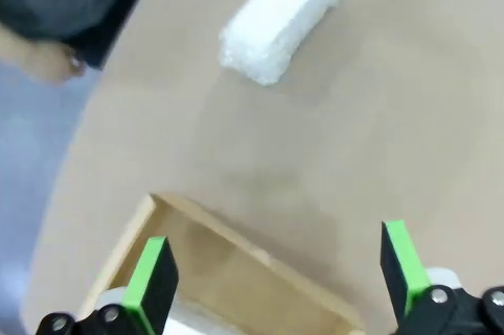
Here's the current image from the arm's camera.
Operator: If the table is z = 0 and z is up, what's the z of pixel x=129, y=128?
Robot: ~0 mm.
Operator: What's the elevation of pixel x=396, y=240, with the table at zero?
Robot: ~301 mm.
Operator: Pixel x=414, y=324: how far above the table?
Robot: ~336 mm.
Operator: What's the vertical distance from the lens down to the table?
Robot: ~429 mm.
